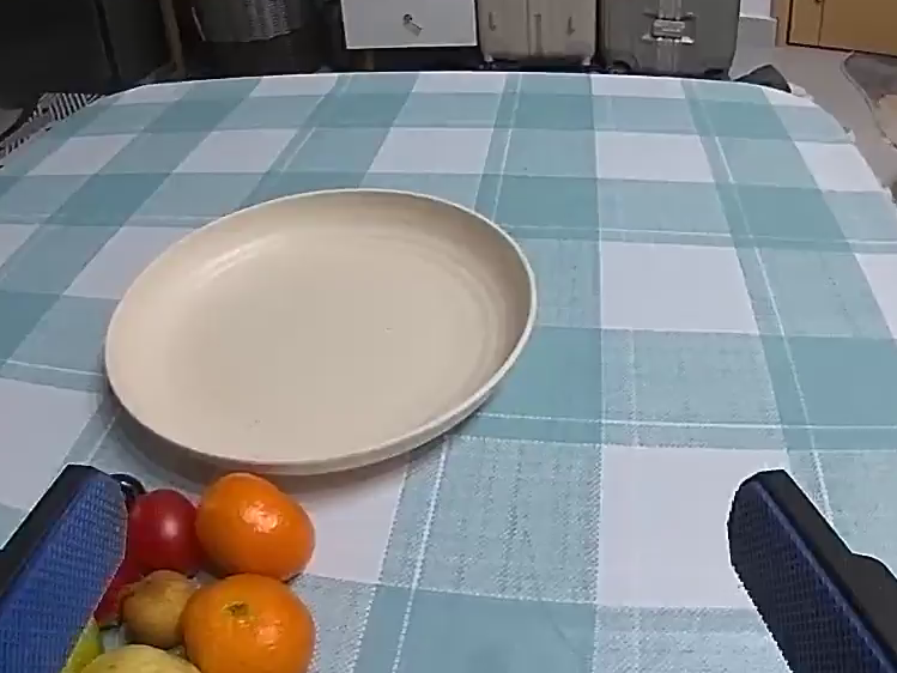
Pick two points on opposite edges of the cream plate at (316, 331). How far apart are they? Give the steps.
True size ≈ 19.6 cm
Edge pixels: (107, 376), (535, 287)
Size in pixels = √((535 − 107)² + (376 − 287)²) = 437 px
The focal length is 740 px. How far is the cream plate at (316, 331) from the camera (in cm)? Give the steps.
Distance from the camera = focal length × true size ÷ size in pixels = 740 × 19.6 ÷ 437 = 33.2 cm
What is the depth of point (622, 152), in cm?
49.1
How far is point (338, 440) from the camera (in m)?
0.290
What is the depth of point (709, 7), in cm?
161.8
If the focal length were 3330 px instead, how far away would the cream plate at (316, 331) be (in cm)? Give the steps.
Distance from the camera = focal length × true size ÷ size in pixels = 3330 × 19.6 ÷ 437 = 149.4 cm
